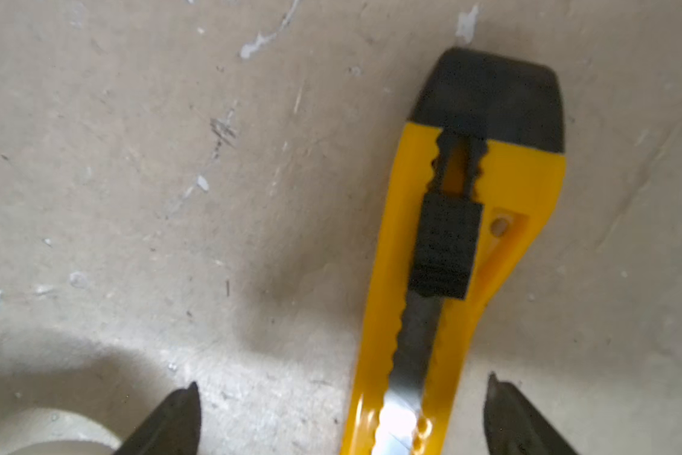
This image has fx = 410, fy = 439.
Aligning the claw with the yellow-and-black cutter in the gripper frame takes 31 mm to the right and 47 mm up.
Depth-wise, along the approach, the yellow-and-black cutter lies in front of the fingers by 23 mm.
